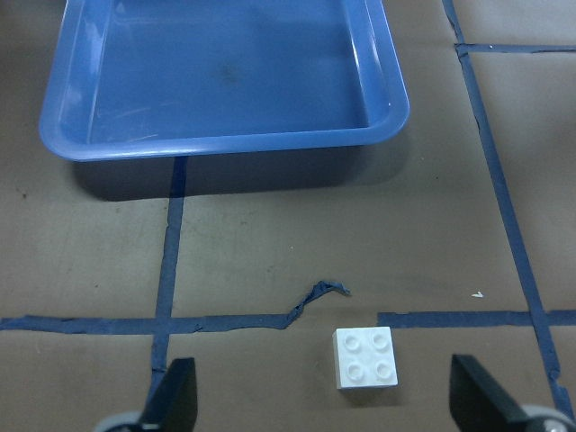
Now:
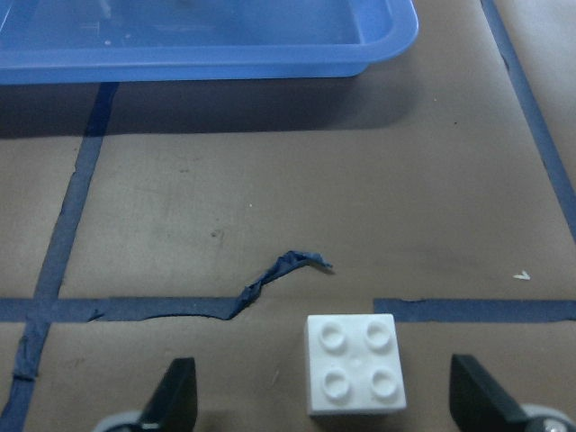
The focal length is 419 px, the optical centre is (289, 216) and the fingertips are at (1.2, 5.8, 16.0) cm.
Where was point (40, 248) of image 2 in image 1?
[154, 283]
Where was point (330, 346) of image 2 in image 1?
[351, 349]
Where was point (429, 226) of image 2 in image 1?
[415, 259]
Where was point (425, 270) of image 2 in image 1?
[412, 292]
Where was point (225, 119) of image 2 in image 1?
[269, 181]
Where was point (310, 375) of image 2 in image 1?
[339, 366]
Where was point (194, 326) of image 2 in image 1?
[262, 334]
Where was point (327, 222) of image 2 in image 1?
[345, 259]
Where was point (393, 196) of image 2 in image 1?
[391, 237]
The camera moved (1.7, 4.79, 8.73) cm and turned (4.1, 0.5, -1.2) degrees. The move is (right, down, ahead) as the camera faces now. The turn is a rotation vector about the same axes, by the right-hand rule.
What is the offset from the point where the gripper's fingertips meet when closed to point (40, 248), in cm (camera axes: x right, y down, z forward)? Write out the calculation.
Same point in image 1: (154, 283)
Lens distortion: small
With the camera's turn undone = (154, 283) rotated by (-4.1, -0.5, 1.2) degrees = (146, 311)
Parallax in x = 146 - 40 = 106 px
Pixels from centre = 146 - 289 = -143 px
Depth = (focal length * move right - pixels from centre * move ahead) / parallax = (419 * 1.7 - (-143) * 8.73) / 106 = (712.3 - (-1248.39)) / 106 = 1960.69 / 106 = 18.5 cm
Right of the camera = (x - centre x) * depth / focal length = (40 - 289) * 18.5 / 419 = -11.0 cm
Down from the camera = (y - centre y) * depth / focal length = (248 - 216) * 18.5 / 419 = 1.4 cm
From the fingertips = (right, down, depth) - fingertips = (-11.0, 1.4, 18.5) - (1.2, 5.8, 16.0) = (-12.2, -4.4, 2.5) cm
Between the fingers? no
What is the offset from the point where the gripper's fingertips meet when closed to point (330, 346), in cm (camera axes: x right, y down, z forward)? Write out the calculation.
Same point in image 1: (351, 349)
Lens distortion: small
With the camera's turn undone = (351, 349) rotated by (-4.1, -0.5, 1.2) degrees = (346, 384)
Parallax in y = 384 - 346 = 38 px
Pixels from centre = 384 - 216 = 168 px
Depth = (focal length * move down - pixels from centre * move ahead) / parallax = (419 * 4.79 - 168 * 8.73) / 38 = (2007.01 - 1466.64) / 38 = 540.37 / 38 = 14.2 cm
Right of the camera = (x - centre x) * depth / focal length = (330 - 289) * 14.2 / 419 = 1.4 cm
Down from the camera = (y - centre y) * depth / focal length = (346 - 216) * 14.2 / 419 = 4.4 cm
From the fingertips = (right, down, depth) - fingertips = (1.4, 4.4, 14.2) - (1.2, 5.8, 16.0) = (0.2, -1.4, -1.8) cm
Between the fingers? maybe
